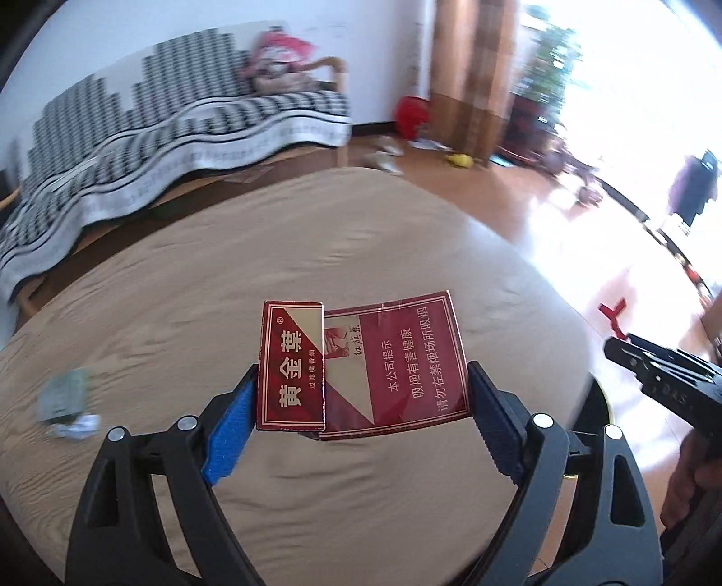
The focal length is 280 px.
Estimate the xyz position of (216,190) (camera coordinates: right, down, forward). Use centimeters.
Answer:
(-79.9, -56.2, 130.6)

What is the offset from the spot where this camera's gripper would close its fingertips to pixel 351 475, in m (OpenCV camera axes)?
(-0.007, 0.097, 0.038)

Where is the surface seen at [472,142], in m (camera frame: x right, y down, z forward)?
(0.766, -1.043, 1.614)

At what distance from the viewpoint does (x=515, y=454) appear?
0.061m

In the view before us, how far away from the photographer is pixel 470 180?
1.502m

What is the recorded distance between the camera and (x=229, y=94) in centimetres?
97.1

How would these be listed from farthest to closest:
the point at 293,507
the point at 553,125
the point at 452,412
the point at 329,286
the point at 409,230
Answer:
1. the point at 553,125
2. the point at 409,230
3. the point at 329,286
4. the point at 293,507
5. the point at 452,412

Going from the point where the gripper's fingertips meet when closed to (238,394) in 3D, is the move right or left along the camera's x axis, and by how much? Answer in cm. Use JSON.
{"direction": "left", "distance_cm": 4.4}

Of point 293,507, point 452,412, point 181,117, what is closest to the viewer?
point 452,412

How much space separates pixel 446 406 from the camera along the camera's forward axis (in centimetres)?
9.5

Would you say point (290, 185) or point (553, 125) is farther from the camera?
point (553, 125)

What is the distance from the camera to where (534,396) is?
209 millimetres

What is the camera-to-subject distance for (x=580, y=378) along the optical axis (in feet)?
0.714

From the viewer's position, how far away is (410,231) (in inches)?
14.02

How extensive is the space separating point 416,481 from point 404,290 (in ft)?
0.610

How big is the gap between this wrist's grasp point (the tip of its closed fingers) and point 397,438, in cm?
10.0

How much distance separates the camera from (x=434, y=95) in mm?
1653

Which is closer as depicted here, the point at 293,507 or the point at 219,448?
the point at 219,448

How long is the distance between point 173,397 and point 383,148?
6.083 ft

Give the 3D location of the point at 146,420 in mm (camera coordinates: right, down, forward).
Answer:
(-192, 115, 171)

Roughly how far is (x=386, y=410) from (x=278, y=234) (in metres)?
0.294

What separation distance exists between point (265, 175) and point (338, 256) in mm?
1356

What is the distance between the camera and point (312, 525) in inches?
5.52

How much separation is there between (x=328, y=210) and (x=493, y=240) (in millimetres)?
238

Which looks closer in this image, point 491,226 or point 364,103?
point 491,226

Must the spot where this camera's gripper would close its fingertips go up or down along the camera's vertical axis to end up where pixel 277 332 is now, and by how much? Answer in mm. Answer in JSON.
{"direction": "up", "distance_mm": 18}

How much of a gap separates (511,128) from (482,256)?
2.216 m
